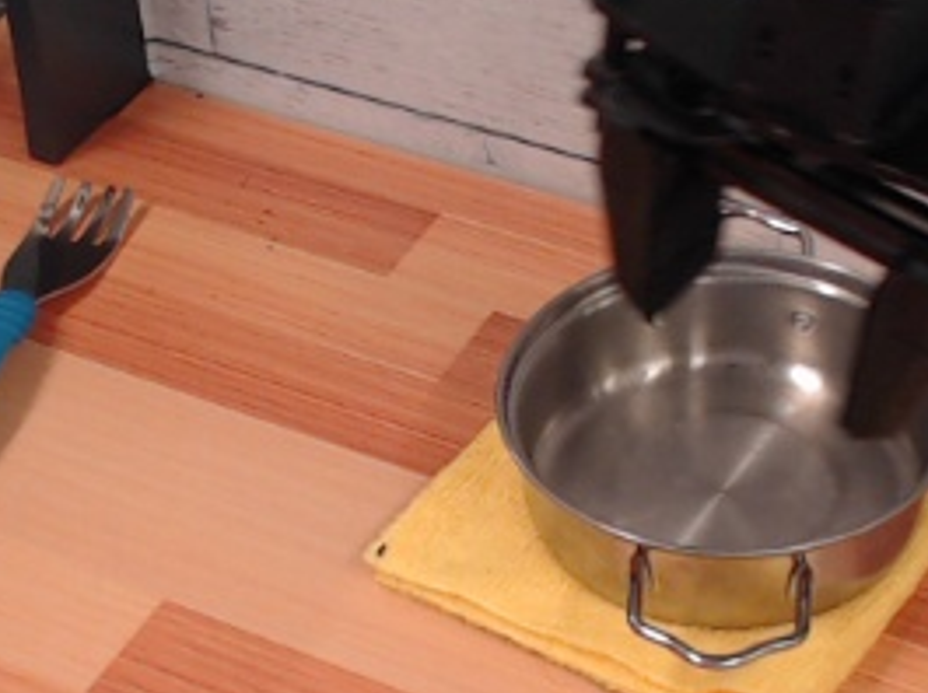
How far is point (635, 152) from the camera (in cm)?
40.3
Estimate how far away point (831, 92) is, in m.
0.367
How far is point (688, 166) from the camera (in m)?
0.416
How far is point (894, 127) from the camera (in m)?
0.376
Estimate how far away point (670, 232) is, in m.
0.426
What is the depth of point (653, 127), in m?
0.400
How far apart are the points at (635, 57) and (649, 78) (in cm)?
0.5
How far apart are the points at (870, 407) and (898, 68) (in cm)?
7.1
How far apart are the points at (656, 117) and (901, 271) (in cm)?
5.7
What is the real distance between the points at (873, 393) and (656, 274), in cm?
5.4
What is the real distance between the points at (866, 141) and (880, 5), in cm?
2.9
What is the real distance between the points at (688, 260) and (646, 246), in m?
0.025
